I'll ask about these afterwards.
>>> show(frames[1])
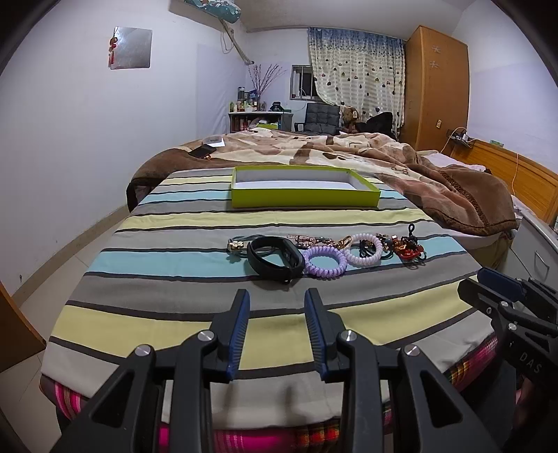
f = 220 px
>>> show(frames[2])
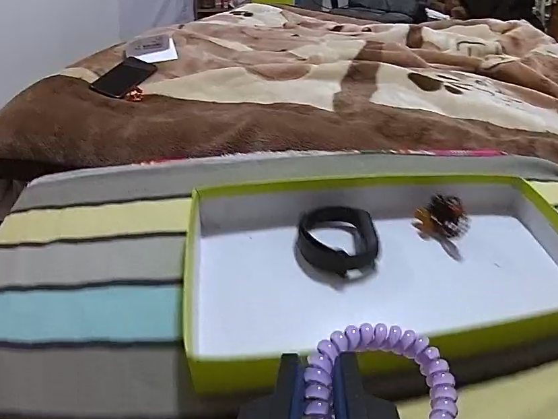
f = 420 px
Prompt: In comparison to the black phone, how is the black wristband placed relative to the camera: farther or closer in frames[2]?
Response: closer

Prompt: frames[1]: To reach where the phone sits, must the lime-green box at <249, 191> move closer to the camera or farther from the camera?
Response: farther

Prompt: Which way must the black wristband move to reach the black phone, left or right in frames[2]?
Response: left

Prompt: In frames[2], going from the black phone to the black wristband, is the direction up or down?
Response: down

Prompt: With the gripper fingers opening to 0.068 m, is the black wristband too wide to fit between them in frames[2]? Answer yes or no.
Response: no

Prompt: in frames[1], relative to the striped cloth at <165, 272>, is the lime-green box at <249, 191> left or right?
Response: right

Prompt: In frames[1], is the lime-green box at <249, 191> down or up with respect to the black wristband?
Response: up

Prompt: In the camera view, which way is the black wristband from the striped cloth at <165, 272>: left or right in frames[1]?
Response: right

